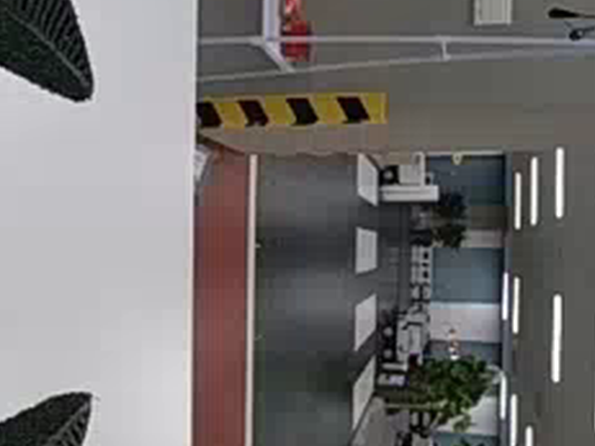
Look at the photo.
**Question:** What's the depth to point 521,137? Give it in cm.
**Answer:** Around 231.1 cm.

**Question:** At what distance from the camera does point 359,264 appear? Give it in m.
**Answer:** About 6.868 m from the camera.

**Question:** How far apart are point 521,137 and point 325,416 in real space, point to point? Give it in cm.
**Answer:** I get 358.0 cm.

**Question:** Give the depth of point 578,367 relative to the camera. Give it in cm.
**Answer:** I'd say 677.9 cm.

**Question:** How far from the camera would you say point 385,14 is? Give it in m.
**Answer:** About 1.990 m.

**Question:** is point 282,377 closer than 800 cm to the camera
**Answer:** Yep.

